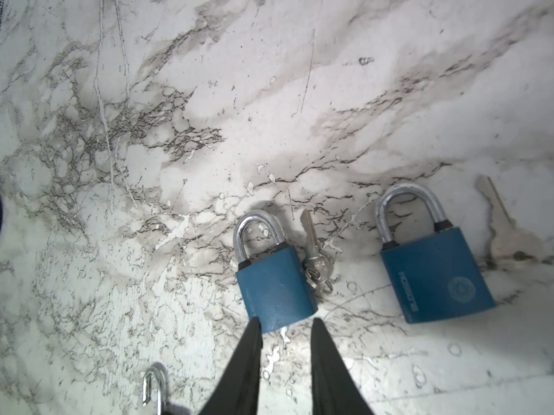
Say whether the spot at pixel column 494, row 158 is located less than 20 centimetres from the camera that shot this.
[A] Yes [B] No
A
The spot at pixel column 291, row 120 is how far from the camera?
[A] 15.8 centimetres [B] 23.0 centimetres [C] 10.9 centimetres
A
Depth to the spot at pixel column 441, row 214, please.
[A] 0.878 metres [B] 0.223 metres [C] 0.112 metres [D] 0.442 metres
C
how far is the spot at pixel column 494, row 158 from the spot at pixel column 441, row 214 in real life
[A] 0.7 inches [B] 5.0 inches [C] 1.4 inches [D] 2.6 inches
C
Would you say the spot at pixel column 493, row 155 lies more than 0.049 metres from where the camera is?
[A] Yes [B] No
A
